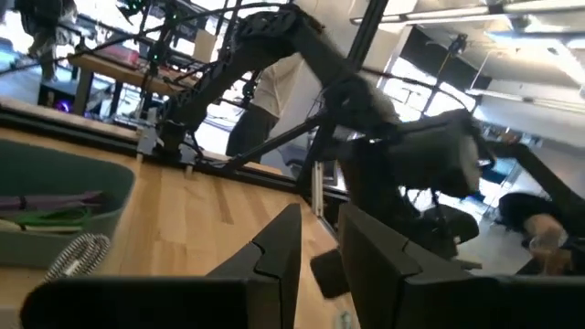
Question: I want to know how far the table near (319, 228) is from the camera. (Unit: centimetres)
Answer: 68.4

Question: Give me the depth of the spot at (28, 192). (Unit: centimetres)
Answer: 38.2

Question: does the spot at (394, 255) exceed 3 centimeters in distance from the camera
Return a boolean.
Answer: true

